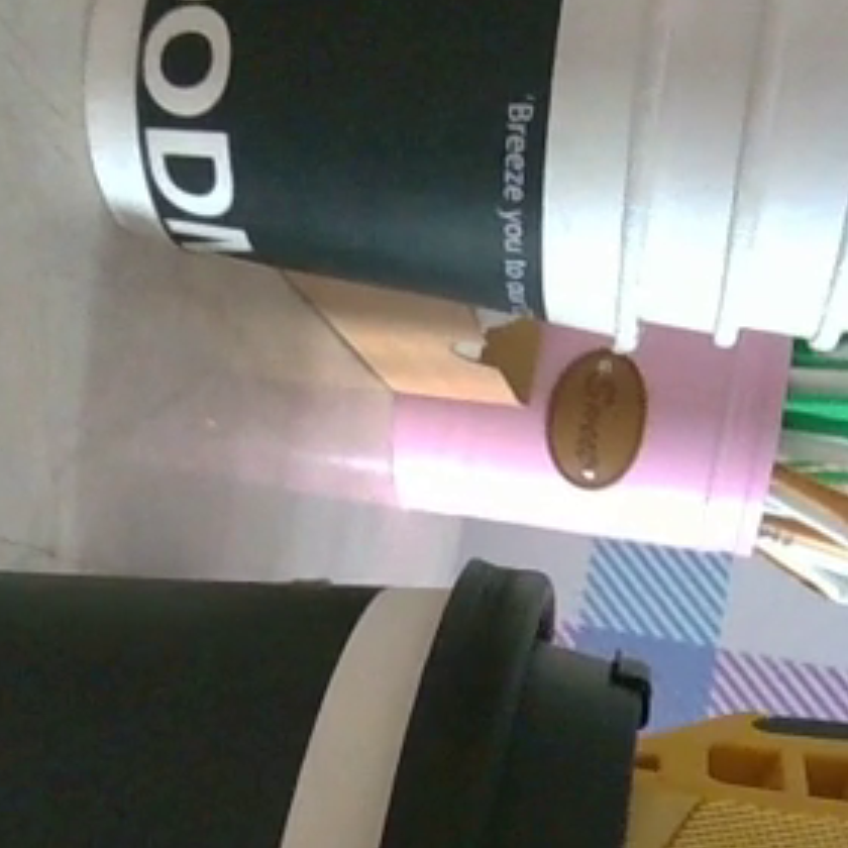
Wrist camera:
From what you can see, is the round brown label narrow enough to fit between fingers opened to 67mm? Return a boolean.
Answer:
true
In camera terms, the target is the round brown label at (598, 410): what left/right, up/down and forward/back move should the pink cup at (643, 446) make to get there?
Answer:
18mm to the left; 15mm up; 3mm forward
